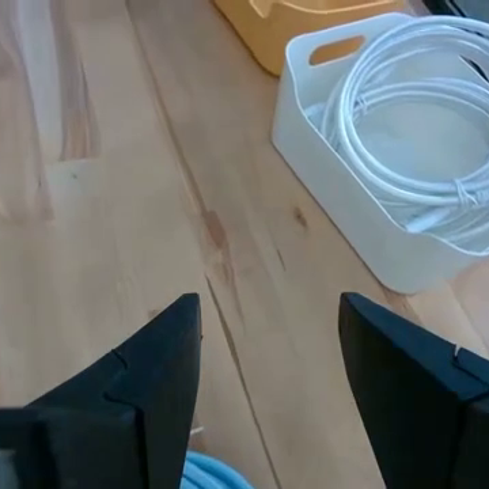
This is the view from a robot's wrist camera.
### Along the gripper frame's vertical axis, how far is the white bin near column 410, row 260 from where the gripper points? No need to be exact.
Down: 0.05 m.

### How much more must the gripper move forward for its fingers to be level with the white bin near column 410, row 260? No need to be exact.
0.17 m.

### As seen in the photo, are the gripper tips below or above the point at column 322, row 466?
Above.

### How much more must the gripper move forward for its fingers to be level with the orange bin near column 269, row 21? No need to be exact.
0.30 m.

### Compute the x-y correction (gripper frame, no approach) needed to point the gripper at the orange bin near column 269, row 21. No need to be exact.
Right: 0.01 m and up: 0.10 m.

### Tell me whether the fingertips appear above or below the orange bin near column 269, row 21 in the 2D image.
Below.

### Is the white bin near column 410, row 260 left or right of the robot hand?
Right.

